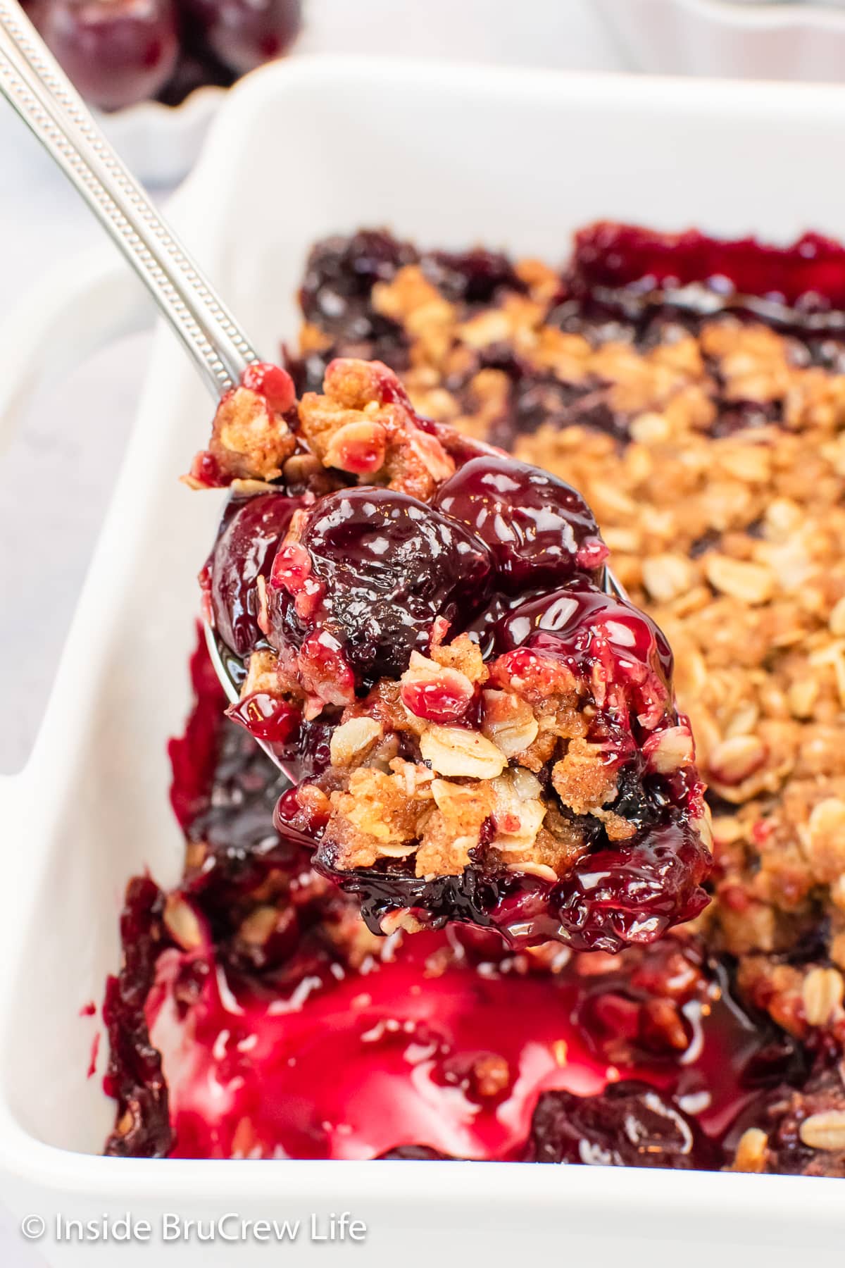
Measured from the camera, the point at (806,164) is 27cm away.
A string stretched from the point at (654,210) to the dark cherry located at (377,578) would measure 12cm.
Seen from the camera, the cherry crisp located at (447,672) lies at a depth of 18cm.
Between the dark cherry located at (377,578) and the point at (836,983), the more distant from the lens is the point at (836,983).
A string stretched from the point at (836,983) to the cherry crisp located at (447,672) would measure 7cm.
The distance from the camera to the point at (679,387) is 27cm.
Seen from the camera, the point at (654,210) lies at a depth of 28cm.
